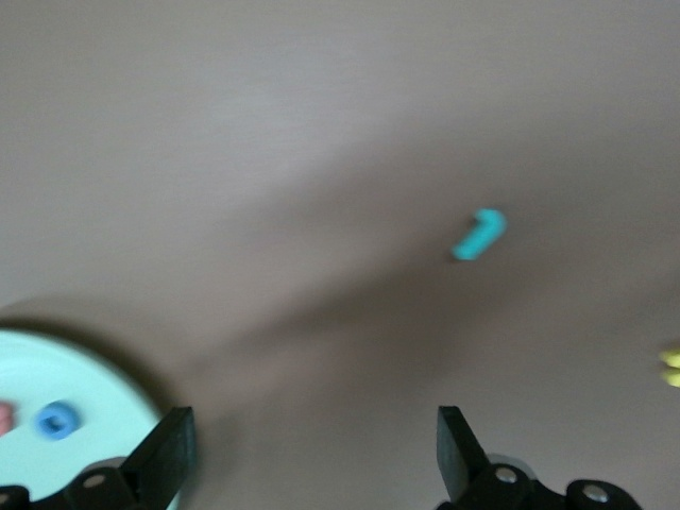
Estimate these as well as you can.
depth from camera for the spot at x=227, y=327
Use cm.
26.3 cm

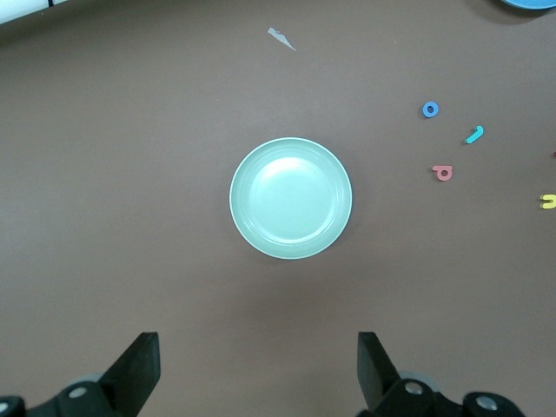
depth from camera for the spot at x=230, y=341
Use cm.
59.6 cm

